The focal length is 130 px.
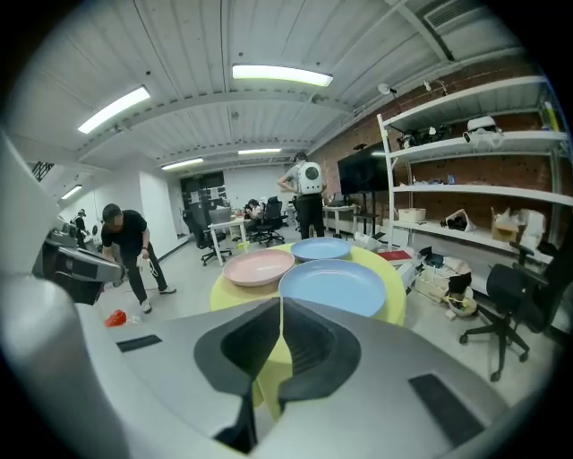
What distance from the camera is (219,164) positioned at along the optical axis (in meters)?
4.42

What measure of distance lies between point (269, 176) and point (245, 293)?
5.51 meters

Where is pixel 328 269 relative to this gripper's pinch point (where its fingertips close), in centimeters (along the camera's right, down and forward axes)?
(14.5, 6.6, 29.1)

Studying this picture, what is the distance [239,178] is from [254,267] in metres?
5.27

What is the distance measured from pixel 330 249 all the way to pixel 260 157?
184.76 inches

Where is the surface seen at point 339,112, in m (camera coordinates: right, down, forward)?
(1.260, -2.652, 2.328)

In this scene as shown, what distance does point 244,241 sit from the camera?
2.30 metres

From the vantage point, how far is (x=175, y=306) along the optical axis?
4.056 feet

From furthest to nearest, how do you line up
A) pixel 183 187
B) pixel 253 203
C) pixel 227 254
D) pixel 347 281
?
pixel 183 187, pixel 253 203, pixel 227 254, pixel 347 281

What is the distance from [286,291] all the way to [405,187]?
1775 millimetres

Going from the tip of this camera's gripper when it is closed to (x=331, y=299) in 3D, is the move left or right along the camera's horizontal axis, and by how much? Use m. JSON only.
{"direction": "right", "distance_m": 0.121}

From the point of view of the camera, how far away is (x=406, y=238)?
170.5 cm

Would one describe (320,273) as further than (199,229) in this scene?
No

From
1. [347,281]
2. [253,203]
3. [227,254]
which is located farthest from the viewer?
[253,203]

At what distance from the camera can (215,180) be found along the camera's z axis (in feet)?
15.81

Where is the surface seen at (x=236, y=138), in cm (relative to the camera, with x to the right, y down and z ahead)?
(-125.4, -247.7, 311.2)

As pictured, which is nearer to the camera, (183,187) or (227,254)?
(227,254)

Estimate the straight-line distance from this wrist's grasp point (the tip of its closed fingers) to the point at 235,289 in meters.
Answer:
0.33

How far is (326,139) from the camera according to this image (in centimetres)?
313.5

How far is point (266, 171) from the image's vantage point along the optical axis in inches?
205.62

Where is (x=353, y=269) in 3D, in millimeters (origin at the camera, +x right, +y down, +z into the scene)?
(206, 114, 366)

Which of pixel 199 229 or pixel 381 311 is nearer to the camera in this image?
pixel 381 311

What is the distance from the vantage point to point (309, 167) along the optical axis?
170.8 centimetres

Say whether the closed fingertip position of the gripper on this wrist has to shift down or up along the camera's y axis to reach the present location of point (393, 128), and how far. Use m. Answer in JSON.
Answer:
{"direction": "up", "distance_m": 1.429}

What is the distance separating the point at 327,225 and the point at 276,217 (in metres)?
1.63

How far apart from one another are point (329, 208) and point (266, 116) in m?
2.42

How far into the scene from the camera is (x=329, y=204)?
122.88 inches
